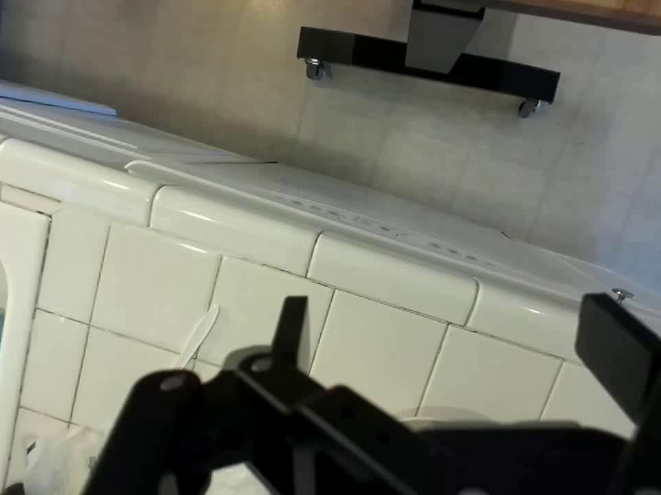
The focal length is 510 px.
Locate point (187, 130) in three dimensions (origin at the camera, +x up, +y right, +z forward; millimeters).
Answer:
(283, -345, 1239)

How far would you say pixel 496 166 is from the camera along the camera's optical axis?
1.147 m

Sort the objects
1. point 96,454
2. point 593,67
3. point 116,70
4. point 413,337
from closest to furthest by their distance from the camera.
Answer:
1. point 413,337
2. point 96,454
3. point 593,67
4. point 116,70

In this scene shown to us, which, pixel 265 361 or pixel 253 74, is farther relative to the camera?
pixel 253 74

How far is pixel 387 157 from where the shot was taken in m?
1.180

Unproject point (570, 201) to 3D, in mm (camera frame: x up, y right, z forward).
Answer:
(105, 549, 1135)

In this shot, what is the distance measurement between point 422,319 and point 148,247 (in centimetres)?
27.0

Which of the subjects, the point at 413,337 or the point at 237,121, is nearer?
the point at 413,337

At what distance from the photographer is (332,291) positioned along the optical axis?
47.4 cm

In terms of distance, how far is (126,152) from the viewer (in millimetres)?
553

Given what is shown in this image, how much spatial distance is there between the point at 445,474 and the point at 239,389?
0.053 meters

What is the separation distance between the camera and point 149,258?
0.495 m

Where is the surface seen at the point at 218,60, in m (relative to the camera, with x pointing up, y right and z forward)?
(0.442, -0.262, 1.204)

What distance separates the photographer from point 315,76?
1.149 meters

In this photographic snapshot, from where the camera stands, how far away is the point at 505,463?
86 millimetres

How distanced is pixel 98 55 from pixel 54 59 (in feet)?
0.376

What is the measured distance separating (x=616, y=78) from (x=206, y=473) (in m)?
1.241

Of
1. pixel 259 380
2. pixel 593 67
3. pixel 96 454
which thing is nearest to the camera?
pixel 259 380

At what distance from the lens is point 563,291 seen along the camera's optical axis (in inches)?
19.39

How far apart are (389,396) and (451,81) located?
0.789 meters

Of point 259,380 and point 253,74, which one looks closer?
point 259,380

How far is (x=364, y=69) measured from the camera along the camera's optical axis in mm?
1105

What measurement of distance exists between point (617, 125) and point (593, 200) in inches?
6.70
